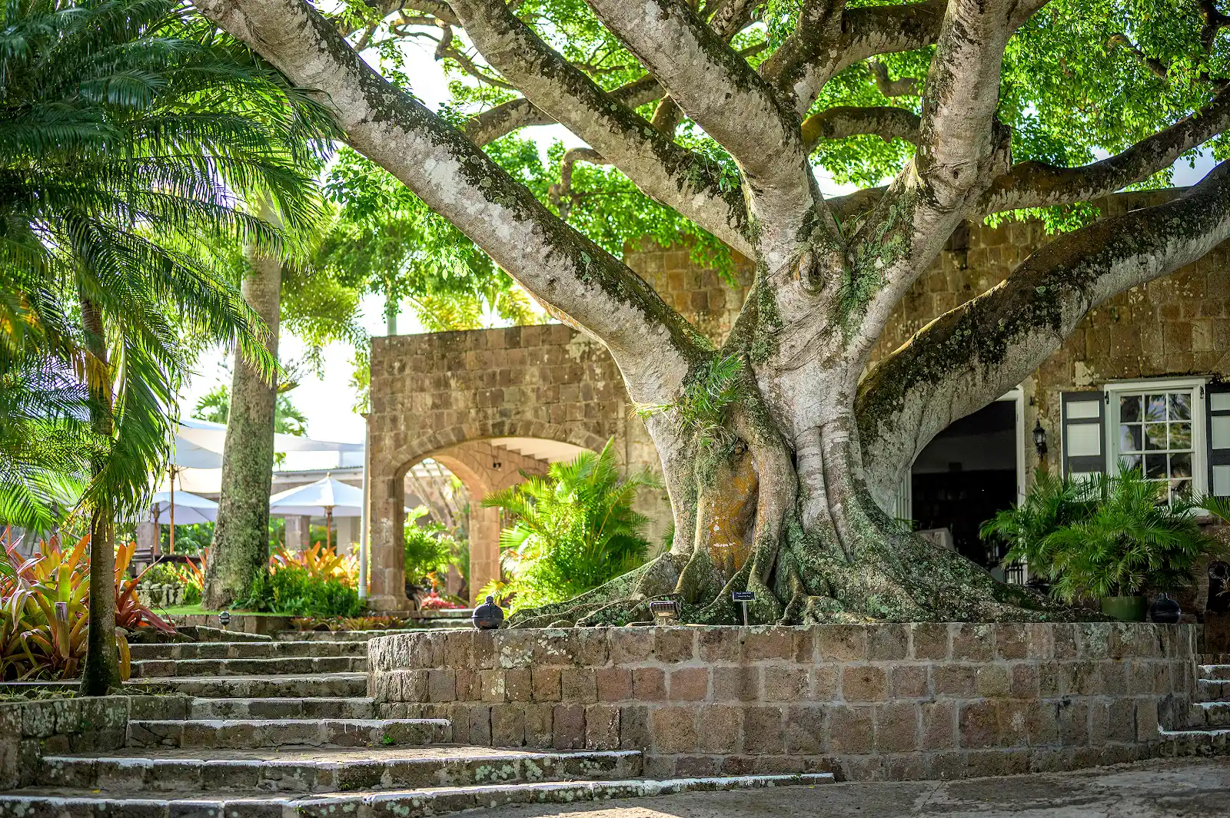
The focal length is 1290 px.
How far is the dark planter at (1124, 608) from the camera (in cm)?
1039.8
